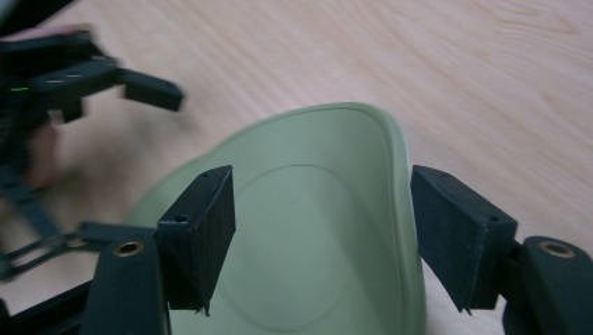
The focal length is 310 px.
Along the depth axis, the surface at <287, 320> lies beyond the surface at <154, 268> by 90 millimetres.
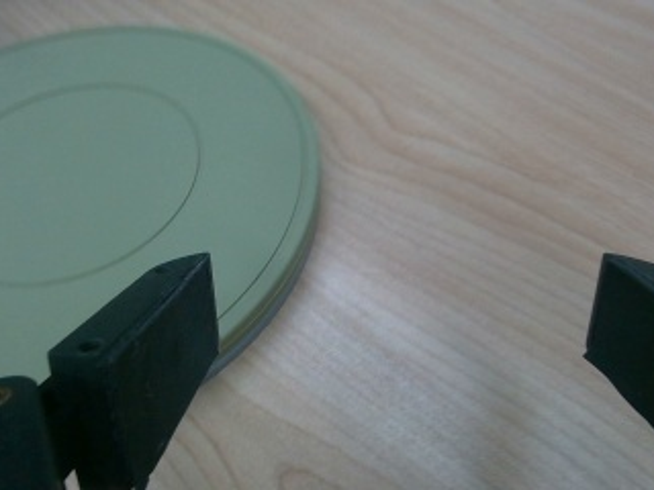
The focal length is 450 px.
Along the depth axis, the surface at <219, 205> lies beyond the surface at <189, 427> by 21 millimetres.
